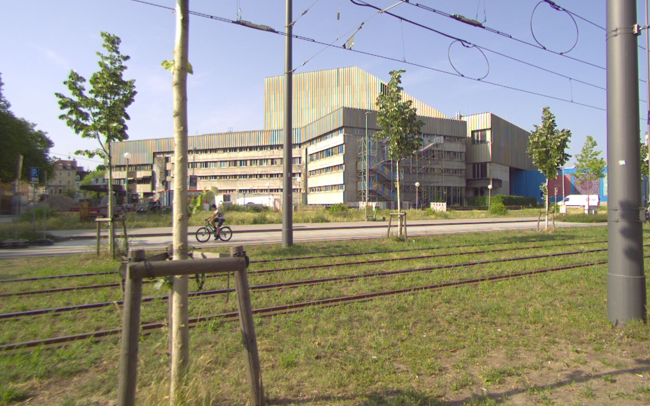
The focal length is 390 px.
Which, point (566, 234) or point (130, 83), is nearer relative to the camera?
point (130, 83)

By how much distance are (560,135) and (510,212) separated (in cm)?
2333

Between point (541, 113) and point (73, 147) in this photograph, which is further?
point (541, 113)

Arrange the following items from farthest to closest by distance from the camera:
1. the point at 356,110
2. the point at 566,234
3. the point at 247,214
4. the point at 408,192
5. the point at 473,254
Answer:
the point at 408,192 → the point at 356,110 → the point at 247,214 → the point at 566,234 → the point at 473,254

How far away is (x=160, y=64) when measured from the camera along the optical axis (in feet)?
7.82

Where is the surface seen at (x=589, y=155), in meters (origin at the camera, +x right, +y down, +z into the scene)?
(26.36, -4.54, 38.54)

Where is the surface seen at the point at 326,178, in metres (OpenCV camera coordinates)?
(0.25, -3.99, 66.60)

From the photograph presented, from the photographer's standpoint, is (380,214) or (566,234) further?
(380,214)

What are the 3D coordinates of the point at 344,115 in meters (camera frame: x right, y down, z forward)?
(3.14, -12.99, 60.89)

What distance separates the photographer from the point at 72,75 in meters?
10.2

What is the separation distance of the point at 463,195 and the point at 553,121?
5141cm

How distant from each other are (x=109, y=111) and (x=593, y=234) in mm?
19377

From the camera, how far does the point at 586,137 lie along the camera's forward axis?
38146 mm

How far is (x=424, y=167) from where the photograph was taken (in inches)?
2654

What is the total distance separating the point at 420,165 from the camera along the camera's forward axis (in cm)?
6694

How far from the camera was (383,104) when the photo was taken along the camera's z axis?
15.5m

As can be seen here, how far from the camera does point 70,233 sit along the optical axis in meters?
18.7

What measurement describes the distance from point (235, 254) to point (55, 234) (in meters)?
12.2

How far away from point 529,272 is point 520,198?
7091 centimetres

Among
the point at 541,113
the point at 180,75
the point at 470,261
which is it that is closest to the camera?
the point at 180,75

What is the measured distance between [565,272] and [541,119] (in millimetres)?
15299

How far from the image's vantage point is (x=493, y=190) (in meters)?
63.8

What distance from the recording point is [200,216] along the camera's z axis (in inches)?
1160
